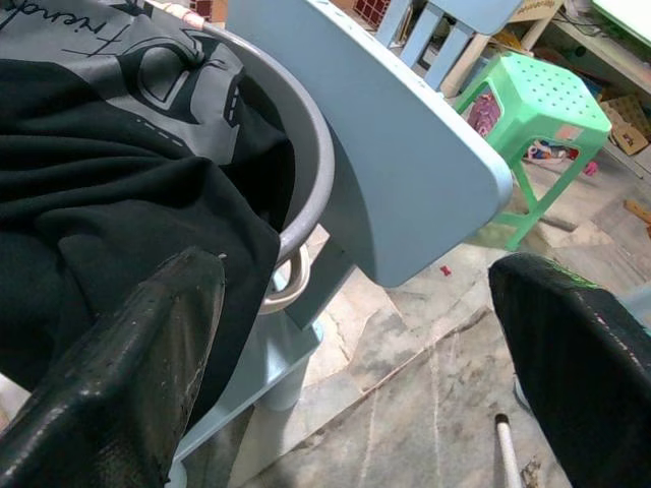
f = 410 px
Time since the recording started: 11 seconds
So how far away from us is the grey basin @ (310, 151) in this picture? No need to be exact.

35 centimeters.

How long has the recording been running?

The recording has been running for 11 seconds.

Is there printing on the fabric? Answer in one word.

Yes

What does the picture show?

A gripper's view of dark printed fabric in a grey basin, next to light blue furniture and a green stool on a stone-look floor.

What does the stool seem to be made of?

Green plastic

